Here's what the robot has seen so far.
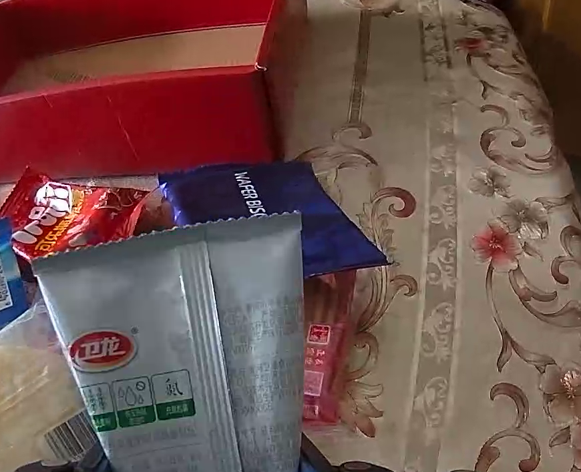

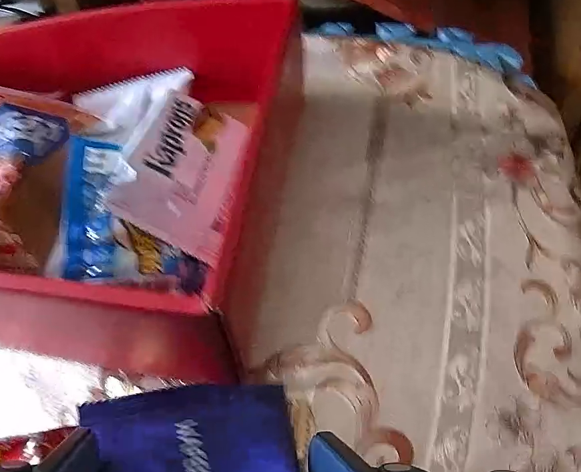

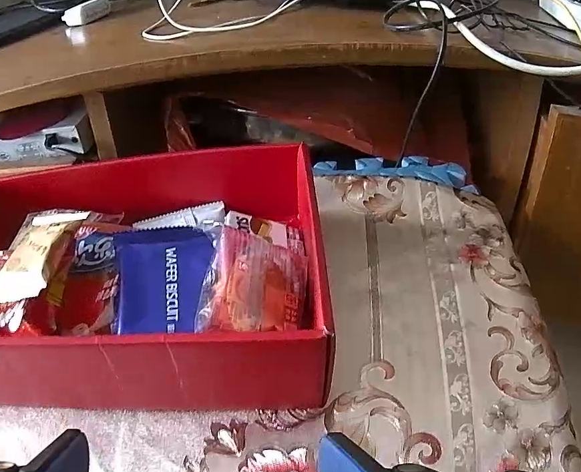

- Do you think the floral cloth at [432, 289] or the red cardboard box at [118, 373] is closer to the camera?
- The nearer to the camera, of the floral cloth at [432, 289] and the red cardboard box at [118, 373], is the red cardboard box.
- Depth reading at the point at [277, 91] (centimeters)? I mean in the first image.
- The point at [277, 91] sits 23.8 cm from the camera.
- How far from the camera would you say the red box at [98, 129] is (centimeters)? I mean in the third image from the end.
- The depth of the red box at [98, 129] is 24.8 cm.
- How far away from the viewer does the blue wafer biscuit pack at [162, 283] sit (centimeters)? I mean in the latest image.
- The camera is separated from the blue wafer biscuit pack at [162, 283] by 28.5 cm.
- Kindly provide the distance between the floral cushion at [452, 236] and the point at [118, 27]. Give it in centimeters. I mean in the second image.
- The distance separating the floral cushion at [452, 236] and the point at [118, 27] is roughly 21.0 cm.
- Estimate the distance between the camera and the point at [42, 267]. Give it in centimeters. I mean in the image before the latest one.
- The point at [42, 267] is at a depth of 21.0 cm.
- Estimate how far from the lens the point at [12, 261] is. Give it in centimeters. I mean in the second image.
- The photo places the point at [12, 261] at a depth of 20.1 cm.
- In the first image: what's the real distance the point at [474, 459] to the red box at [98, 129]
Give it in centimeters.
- The point at [474, 459] and the red box at [98, 129] are 23.8 cm apart.
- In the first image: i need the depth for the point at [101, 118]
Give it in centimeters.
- The distance from the camera to the point at [101, 118] is 24.2 cm.
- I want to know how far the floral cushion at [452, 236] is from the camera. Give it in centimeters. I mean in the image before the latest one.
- The floral cushion at [452, 236] lies at roughly 22.5 cm from the camera.
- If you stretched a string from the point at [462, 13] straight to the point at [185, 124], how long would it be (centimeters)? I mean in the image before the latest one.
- Going straight from the point at [462, 13] to the point at [185, 124] covers 28.3 cm.
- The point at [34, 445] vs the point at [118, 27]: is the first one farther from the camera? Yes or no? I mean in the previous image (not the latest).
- No.
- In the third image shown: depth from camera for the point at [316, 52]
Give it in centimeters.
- From where the picture was taken, the point at [316, 52] is about 37.9 cm away.
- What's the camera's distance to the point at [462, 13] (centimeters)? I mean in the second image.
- The point at [462, 13] lies at roughly 36.9 cm from the camera.
